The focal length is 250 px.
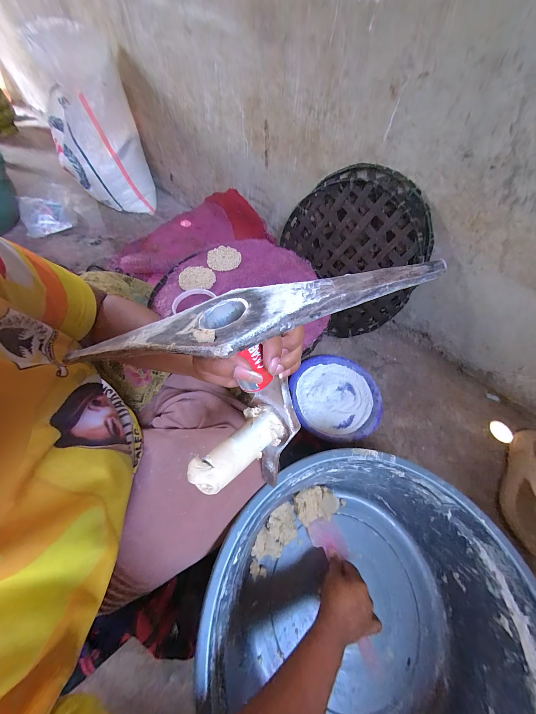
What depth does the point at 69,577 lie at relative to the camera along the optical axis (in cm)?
18.4

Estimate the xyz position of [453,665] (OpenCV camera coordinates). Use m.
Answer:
(0.279, 0.465, 0.376)

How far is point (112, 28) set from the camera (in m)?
0.738

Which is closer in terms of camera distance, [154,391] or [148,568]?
[148,568]

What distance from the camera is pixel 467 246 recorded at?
0.500 meters

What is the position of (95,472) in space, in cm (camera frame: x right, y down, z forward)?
(-16.8, 11.3, 24.4)

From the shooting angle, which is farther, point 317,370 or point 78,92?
point 78,92

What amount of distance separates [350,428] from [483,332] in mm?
381

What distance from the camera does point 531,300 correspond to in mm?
490

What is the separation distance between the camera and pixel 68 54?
73.7 centimetres

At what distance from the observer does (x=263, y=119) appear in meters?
0.613

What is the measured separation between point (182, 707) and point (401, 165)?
0.979 metres

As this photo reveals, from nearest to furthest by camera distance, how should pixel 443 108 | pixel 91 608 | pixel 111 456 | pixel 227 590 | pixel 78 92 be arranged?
pixel 91 608
pixel 111 456
pixel 227 590
pixel 443 108
pixel 78 92

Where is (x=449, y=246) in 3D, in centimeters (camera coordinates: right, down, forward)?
(37.5, -22.8, 51.6)

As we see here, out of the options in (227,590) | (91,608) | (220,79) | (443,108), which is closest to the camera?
(91,608)

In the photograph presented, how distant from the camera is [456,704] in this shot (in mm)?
347

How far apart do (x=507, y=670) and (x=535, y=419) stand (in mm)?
496

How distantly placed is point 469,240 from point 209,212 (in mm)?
867

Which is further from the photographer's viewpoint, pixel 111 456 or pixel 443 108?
pixel 443 108

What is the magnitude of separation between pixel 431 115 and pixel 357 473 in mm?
627

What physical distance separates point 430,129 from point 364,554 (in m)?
0.776

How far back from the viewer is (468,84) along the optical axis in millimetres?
383

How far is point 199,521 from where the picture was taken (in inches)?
13.58
